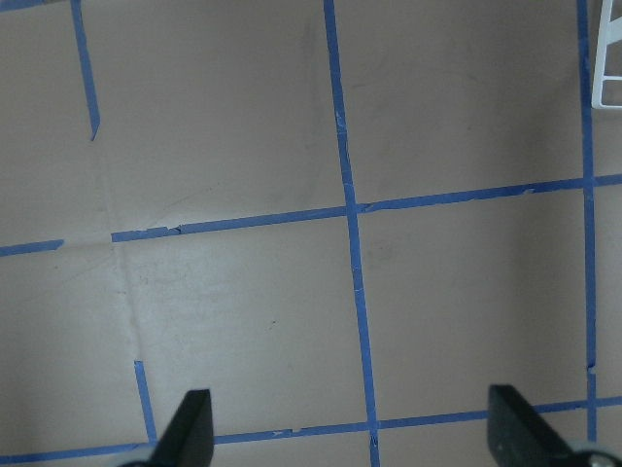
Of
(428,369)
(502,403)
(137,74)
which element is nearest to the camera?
(502,403)

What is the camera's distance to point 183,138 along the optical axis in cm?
45.5

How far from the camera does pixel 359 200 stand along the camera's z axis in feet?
1.509

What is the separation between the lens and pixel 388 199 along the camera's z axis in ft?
1.506

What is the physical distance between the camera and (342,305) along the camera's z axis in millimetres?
477

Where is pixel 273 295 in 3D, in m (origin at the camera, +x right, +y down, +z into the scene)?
(-0.042, 0.065, 0.477)

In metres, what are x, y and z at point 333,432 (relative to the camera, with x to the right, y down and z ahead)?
(0.023, 0.219, 0.499)

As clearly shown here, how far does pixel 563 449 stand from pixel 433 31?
0.411m

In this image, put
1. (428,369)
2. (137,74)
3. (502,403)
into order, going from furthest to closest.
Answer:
1. (428,369)
2. (137,74)
3. (502,403)

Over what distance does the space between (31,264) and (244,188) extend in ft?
0.797

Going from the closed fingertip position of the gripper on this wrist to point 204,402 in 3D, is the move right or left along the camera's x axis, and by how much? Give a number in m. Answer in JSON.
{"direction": "left", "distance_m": 0.044}

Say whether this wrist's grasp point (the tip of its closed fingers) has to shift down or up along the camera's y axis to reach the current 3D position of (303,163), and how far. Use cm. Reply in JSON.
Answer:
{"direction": "up", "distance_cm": 12.8}

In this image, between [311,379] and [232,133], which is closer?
[232,133]

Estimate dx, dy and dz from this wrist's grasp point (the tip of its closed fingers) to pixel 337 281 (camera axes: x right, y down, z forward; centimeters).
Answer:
(1.4, -0.7, 31.3)

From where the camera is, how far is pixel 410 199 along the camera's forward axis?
0.458 meters

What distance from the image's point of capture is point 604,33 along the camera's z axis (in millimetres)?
421

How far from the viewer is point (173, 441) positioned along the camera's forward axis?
11.4 centimetres

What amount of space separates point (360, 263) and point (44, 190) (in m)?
0.336

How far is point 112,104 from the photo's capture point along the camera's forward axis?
1.481 feet

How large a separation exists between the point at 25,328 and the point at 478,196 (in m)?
0.501

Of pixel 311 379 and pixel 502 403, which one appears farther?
pixel 311 379

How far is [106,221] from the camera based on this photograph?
470mm

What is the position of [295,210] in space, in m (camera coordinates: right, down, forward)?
(-0.017, -0.024, 0.463)

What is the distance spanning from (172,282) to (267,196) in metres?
0.137

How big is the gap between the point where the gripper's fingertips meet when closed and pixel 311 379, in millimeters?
346

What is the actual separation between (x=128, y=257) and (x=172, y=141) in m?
0.130
